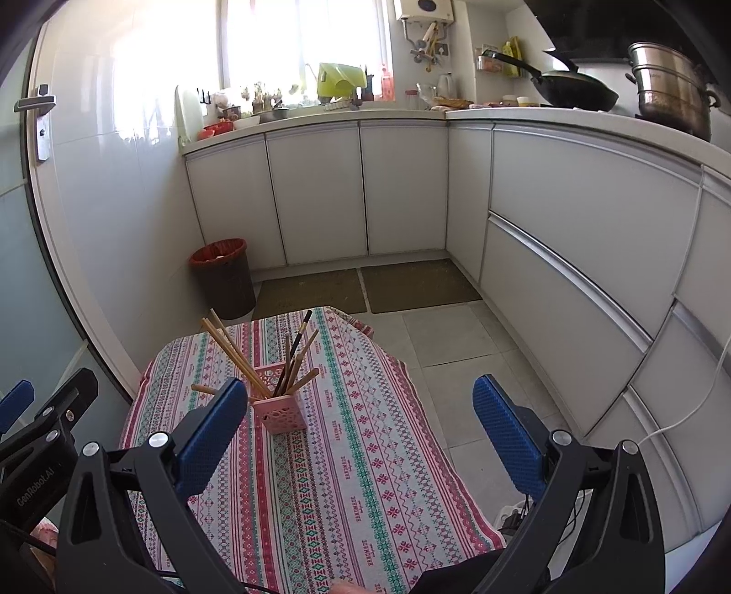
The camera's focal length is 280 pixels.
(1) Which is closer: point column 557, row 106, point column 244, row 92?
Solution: point column 557, row 106
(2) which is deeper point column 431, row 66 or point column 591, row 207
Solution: point column 431, row 66
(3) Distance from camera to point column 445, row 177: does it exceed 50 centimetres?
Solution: yes
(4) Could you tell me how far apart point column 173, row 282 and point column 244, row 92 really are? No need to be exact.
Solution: 128 centimetres
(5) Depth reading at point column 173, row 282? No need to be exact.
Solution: 93 centimetres
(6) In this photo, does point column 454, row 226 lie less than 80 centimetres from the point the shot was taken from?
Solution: no
